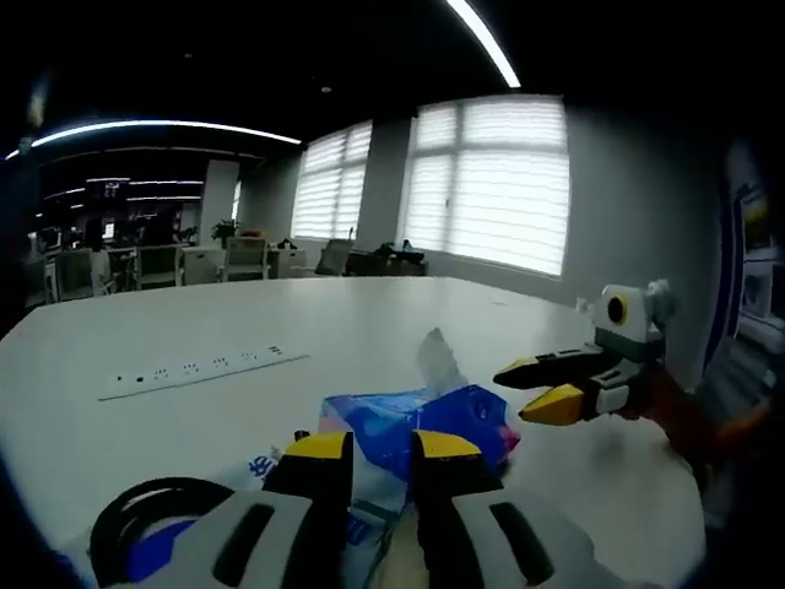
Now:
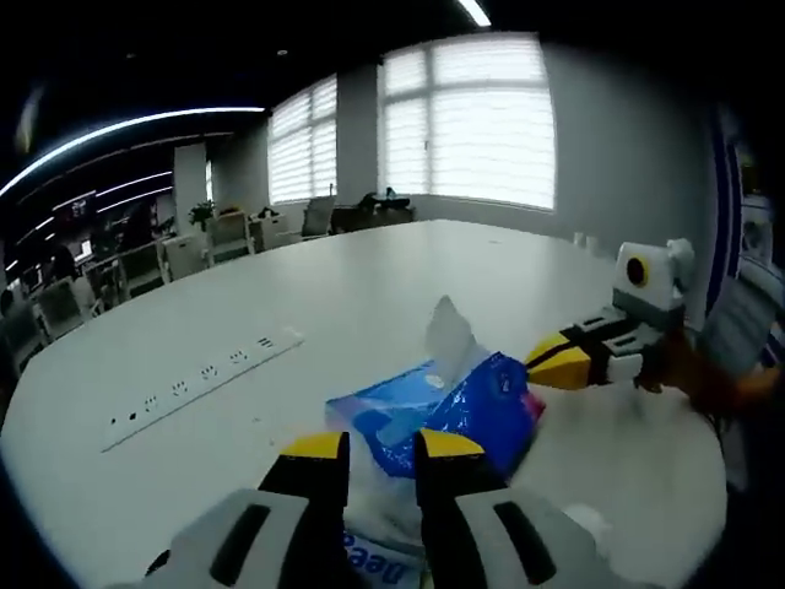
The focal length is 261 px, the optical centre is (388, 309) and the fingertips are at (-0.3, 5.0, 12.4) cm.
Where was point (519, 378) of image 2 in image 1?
[496, 409]
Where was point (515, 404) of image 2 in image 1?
[492, 431]
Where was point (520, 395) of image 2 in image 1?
[497, 425]
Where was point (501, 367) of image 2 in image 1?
[478, 396]
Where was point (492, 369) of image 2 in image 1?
[470, 397]
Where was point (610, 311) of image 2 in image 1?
[590, 347]
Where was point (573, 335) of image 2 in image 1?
[547, 361]
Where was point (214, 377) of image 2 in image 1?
[224, 366]
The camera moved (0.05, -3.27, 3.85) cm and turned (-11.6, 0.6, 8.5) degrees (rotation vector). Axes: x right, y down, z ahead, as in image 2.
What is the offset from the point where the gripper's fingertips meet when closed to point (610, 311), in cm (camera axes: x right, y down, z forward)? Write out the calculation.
Match in image 1: (590, 347)
Lens distortion: too large to triangulate
Depth: about 17.1 cm
Right of the camera: about 19.9 cm
Down from the camera: about 0.1 cm
Offset = (right, down, depth) - fingertips = (19.9, 0.1, 17.1) - (-0.3, 5.0, 12.4) = (20.2, -4.9, 4.7) cm
Would closing now pinch that exact spot? no
